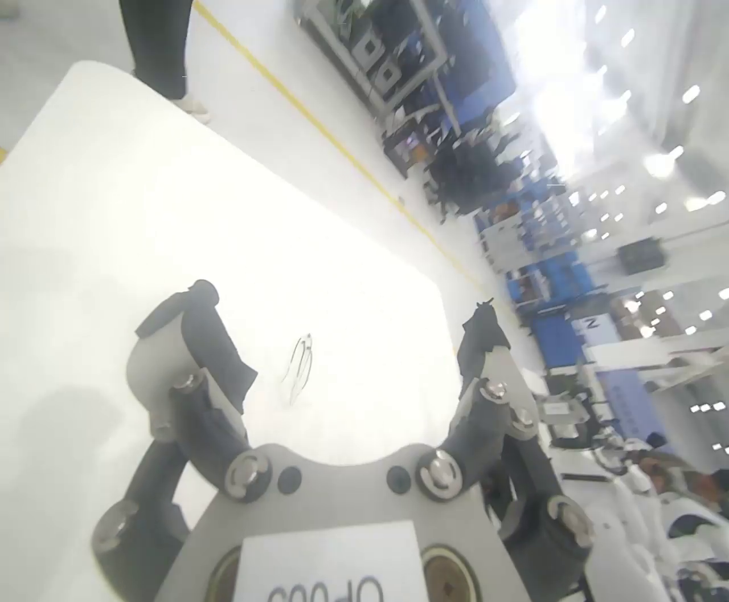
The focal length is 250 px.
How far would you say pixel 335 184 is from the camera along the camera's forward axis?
195.5cm

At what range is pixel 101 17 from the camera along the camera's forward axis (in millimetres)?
1030

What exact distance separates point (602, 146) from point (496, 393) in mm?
6773

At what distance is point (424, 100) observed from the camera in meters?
2.930

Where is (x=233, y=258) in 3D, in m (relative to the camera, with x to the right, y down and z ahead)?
(-0.171, -0.060, 0.372)

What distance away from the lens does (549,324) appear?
209.85 inches

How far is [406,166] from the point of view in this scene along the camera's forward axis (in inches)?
120.86

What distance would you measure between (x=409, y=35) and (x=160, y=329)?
3705mm

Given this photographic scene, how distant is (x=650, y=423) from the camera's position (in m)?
4.302

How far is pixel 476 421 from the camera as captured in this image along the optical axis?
0.074 m

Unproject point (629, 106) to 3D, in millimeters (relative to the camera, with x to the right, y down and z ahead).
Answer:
(4541, -3132, 4142)

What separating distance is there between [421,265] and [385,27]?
2400mm

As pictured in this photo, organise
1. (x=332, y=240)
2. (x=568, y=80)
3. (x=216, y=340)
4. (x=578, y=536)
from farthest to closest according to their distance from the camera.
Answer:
(x=568, y=80)
(x=332, y=240)
(x=216, y=340)
(x=578, y=536)

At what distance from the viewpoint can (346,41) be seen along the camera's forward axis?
8.293 ft

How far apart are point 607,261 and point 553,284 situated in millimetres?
840

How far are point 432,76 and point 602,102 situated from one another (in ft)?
12.114

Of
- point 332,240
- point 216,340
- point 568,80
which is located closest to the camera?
point 216,340

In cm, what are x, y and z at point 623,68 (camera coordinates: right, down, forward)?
(421.9, -355.4, 392.0)

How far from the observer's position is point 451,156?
358.3 centimetres

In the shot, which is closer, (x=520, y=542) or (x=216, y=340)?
(x=520, y=542)

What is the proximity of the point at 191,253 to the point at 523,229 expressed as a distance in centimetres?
594.6

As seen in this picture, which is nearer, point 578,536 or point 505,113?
point 578,536

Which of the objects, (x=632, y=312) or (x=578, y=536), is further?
(x=632, y=312)
